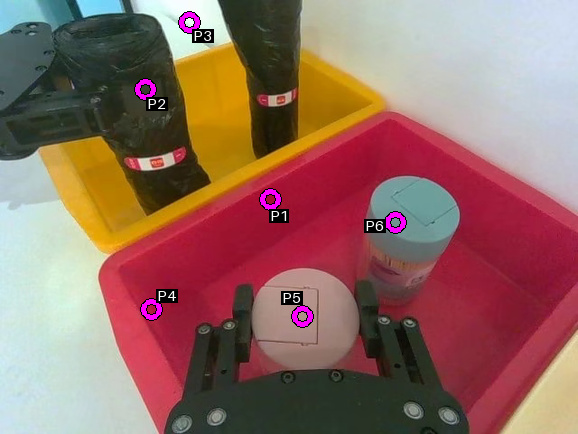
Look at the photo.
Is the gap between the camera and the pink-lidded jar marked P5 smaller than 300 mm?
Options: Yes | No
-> Yes
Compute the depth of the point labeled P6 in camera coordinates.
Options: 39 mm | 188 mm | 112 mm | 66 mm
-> 188 mm
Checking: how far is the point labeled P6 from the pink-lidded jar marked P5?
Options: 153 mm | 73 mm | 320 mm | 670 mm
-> 73 mm
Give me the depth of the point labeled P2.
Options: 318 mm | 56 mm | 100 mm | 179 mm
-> 179 mm
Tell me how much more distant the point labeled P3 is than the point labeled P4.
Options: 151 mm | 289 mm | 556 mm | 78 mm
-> 289 mm
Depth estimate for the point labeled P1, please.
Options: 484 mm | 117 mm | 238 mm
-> 238 mm
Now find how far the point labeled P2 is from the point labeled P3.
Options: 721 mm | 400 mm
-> 400 mm
